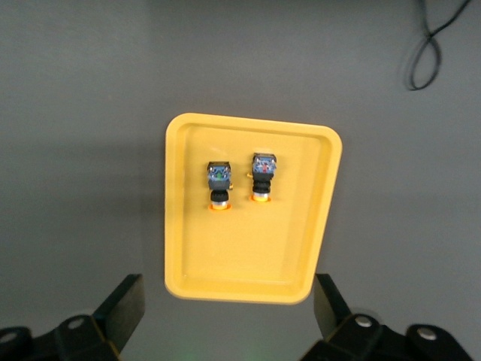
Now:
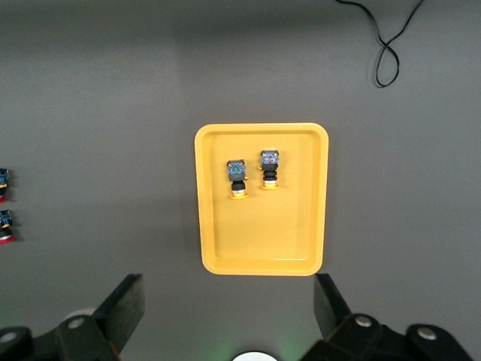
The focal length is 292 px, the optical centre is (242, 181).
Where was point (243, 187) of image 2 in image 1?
[226, 198]
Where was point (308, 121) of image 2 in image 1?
[319, 123]
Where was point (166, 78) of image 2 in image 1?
[131, 38]
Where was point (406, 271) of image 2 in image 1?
[398, 299]
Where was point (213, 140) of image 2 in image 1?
[191, 132]
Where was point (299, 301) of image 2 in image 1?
[276, 326]
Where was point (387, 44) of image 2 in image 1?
[432, 35]
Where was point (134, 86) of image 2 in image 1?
[82, 42]
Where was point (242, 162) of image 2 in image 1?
[228, 166]
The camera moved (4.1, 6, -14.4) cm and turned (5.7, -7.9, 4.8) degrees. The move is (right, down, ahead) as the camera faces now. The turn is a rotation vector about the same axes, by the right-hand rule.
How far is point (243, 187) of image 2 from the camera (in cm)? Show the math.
In image 1: (226, 198)
Lens distortion: small
Without the rotation = (226, 198) rotated by (-5.7, 7.9, -4.8) degrees = (269, 227)
Parallax in y = 227 − 187 = 40 px
Pixels from centre = 227 − 181 = 46 px
Depth = (focal length × move down − pixels from centre × move ahead) / parallax = (292 × 6 − 46 × (-14.4)) / 40 = (1752 − (-662.4)) / 40 = 2414.4 / 40 = 60.4 cm
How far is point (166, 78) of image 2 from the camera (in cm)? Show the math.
In image 1: (131, 38)
Lens distortion: small
Without the rotation = (131, 38) rotated by (-5.7, 7.9, -4.8) degrees = (169, 85)
Parallax in y = 85 − 78 = 7 px, too small to triangulate
Estimated depth ≈ 58.8 cm
